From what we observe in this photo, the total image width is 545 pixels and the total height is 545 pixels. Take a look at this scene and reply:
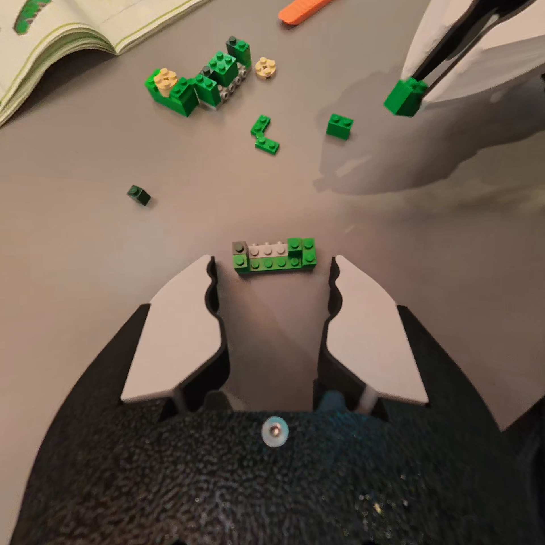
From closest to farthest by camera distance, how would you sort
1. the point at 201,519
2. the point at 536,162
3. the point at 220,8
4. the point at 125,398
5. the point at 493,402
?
the point at 201,519 → the point at 125,398 → the point at 493,402 → the point at 536,162 → the point at 220,8

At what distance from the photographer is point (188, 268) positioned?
112 millimetres

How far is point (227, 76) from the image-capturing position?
164mm

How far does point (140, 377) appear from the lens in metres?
0.064

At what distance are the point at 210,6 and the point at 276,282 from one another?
0.246m

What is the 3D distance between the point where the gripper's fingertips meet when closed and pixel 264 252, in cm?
0.7

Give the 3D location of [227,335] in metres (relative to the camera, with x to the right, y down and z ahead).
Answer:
(-0.027, 0.038, 0.138)

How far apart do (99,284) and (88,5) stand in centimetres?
24.6

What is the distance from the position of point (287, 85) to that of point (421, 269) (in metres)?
0.168

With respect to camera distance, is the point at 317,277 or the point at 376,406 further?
the point at 317,277

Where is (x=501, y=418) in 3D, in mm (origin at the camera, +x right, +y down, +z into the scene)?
(124, 79, 124)

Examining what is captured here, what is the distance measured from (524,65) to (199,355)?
0.489 feet

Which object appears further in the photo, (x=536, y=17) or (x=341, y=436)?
(x=536, y=17)

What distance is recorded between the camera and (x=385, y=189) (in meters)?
0.156

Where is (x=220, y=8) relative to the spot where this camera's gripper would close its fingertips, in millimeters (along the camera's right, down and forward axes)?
(-45, -216, 51)

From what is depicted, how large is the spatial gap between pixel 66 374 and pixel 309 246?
0.162m

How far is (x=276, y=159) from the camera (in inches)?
6.43

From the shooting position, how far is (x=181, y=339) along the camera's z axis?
0.247 feet

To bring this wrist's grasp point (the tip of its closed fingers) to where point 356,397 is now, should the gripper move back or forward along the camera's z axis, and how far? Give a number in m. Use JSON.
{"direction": "back", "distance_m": 0.078}

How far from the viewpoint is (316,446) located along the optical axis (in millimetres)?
47

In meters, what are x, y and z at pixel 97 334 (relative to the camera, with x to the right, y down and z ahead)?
(-0.107, 0.038, 0.139)

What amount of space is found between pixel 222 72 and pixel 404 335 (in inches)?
7.81

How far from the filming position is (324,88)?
175mm

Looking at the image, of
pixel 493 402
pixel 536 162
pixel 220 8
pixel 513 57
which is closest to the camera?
pixel 513 57

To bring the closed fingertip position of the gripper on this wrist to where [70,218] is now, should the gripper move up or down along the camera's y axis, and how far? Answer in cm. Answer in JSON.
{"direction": "up", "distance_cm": 2.8}

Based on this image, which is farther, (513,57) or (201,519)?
(513,57)

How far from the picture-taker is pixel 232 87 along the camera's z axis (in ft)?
0.564
